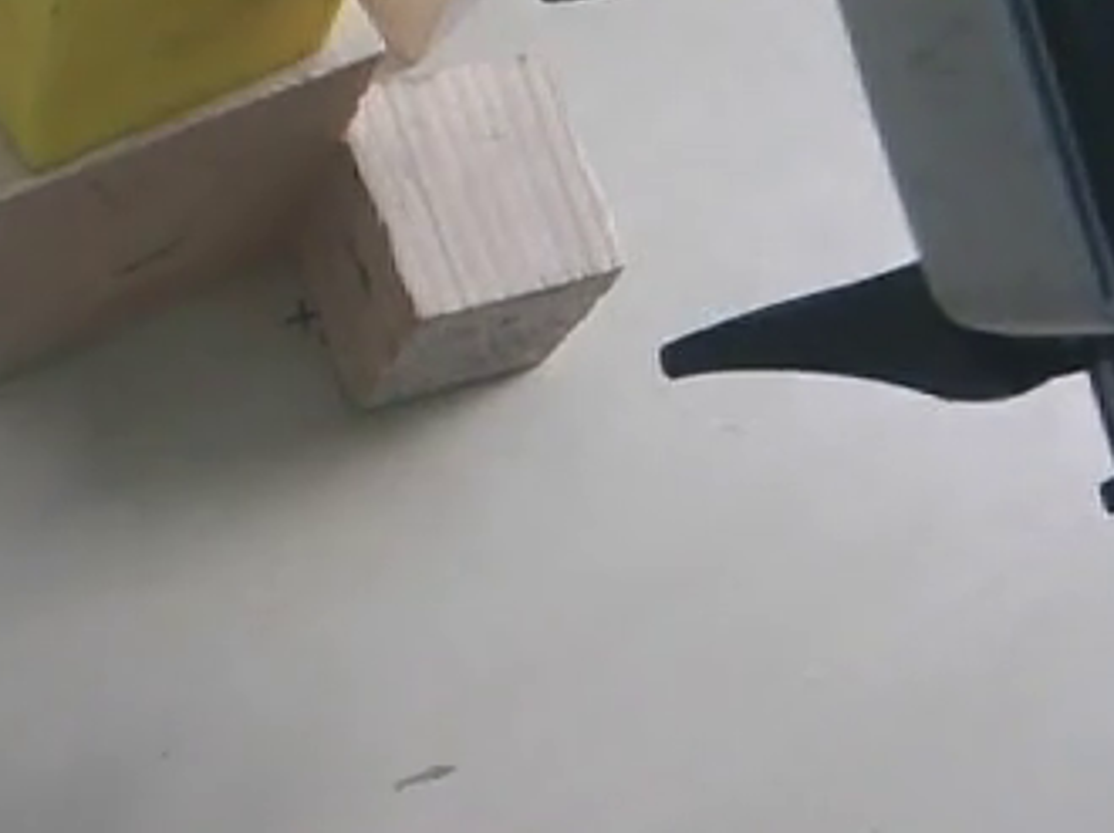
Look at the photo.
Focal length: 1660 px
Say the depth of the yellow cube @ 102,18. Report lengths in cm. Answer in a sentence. From where the picture was taken, the yellow cube @ 102,18 is about 24.4 cm away.
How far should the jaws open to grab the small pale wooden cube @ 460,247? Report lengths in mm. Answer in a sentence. The true width of the small pale wooden cube @ 460,247 is 64 mm.
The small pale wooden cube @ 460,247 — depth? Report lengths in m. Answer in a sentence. In camera coordinates, the small pale wooden cube @ 460,247 has a depth of 0.327 m.
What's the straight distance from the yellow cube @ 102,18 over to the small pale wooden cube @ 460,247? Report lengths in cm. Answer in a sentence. The segment joining the yellow cube @ 102,18 and the small pale wooden cube @ 460,247 has a length of 10.0 cm.
